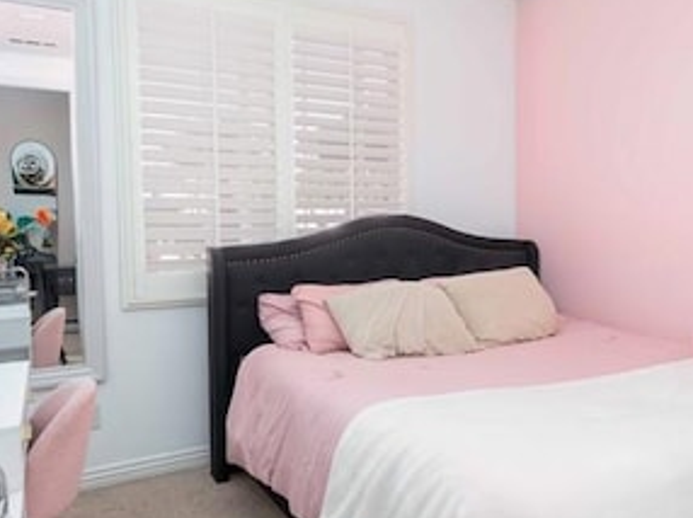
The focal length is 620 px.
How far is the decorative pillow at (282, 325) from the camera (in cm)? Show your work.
Edge pixels: (282, 293), (282, 348)
Real size ≈ 24.8 cm
Size in the image = 348 − 293 = 55 px
Distance = focal length × real size / size in the image = 620 × 24.8 / 55 = 279.6 cm
